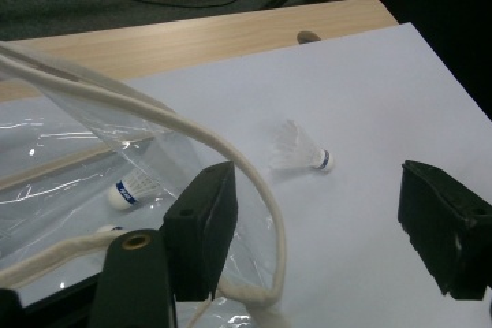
If one sentence says the white shuttlecock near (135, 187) is not left of centre and another says the white shuttlecock is not right of centre, which sentence is wrong, the second or the first? Format: JSON -> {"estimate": "the first"}
Suppose the image is cut down the middle and the two halves trade places. Would the white shuttlecock then sit in the left-hand half? Format: JSON -> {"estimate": "no"}
